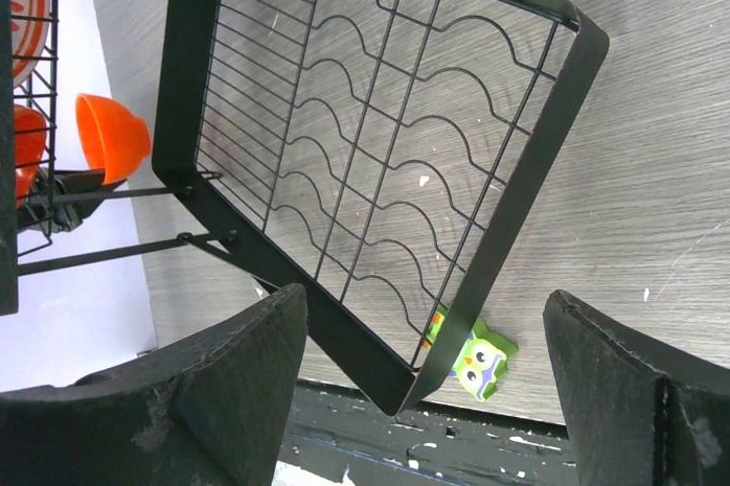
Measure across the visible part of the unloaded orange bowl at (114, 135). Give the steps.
Actual size ≈ 9.7 cm
Edges: (106, 98), (124, 179)
Size in pixels = √((124 - 106)² + (179 - 98)²) = 83 px
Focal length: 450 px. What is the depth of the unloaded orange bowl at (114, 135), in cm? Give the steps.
Distance from the camera = focal length × actual size / size in pixels = 450 × 9.7 / 83 = 52.6 cm
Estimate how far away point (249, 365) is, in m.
0.101
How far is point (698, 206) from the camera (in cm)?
25.5
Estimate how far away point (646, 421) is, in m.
0.078
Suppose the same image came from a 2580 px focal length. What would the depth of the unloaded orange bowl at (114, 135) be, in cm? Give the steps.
Distance from the camera = focal length × actual size / size in pixels = 2580 × 9.7 / 83 = 301.5 cm
